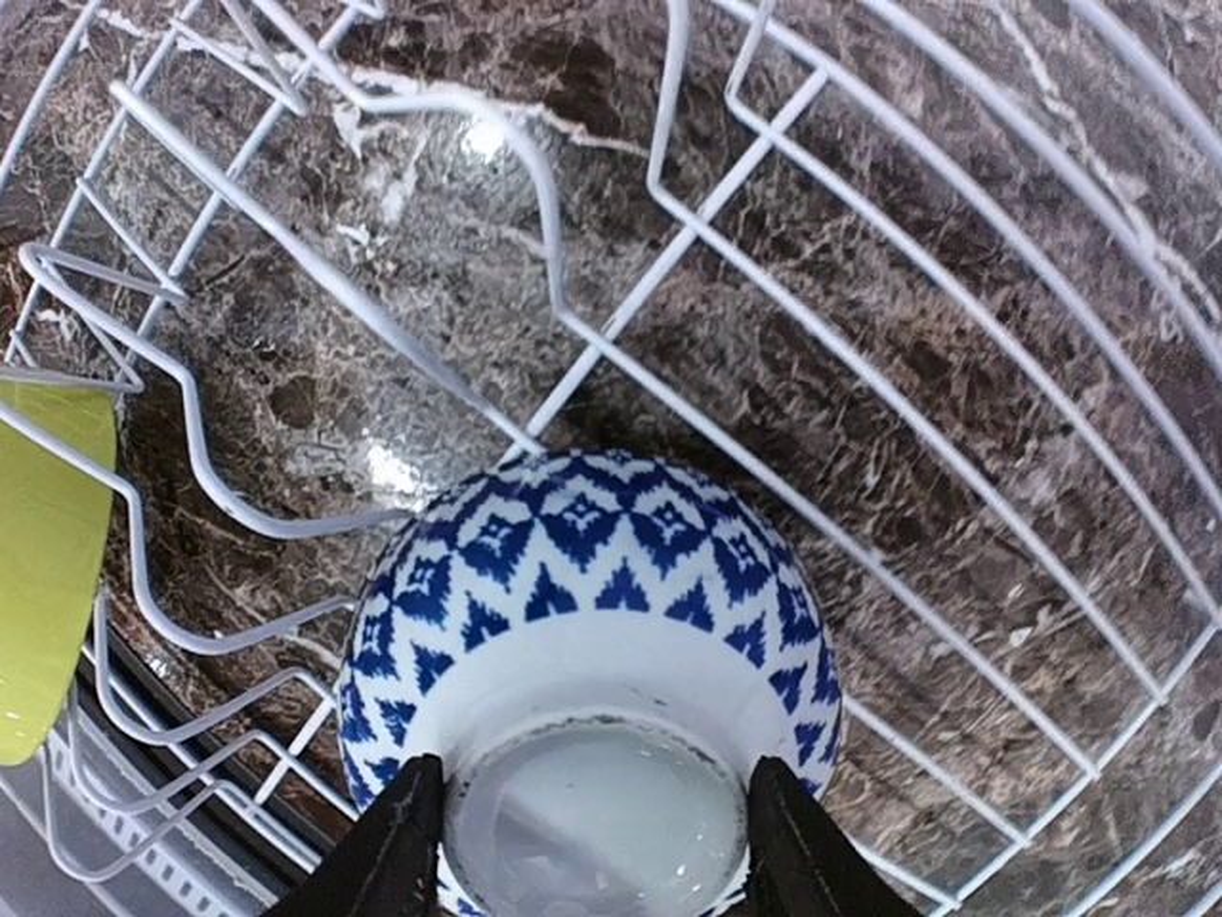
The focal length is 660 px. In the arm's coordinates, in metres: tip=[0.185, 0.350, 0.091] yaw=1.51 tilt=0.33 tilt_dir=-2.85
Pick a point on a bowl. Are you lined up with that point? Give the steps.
Bowl: at (587, 629)
Going straight down, the gripper lands at: (595, 792)
Error right in the image ~ -0.003 m
Error up in the image ~ 0.026 m
Image right, in the arm's axes = (cos(yaw), sin(yaw)) = (cos(1.51), sin(1.51)) = (0.061, 0.998)
Image up, in the arm's axes = (-sin(yaw), cos(yaw)) = (-0.998, 0.061)
Move = error right * image right + error up * image up = -0.003 * (0.061, 0.998) + 0.026 * (-0.998, 0.061) = (-0.026, -0.001) m
Goal = tip + move = (0.185, 0.350) + (-0.026, -0.001) = (0.159, 0.349) m
Length of the move = sqrt((-0.026)**2 + (-0.001)**2) = 0.026 m
Lined up (within 0.02 m)? 0.026 >= 0.02, so no
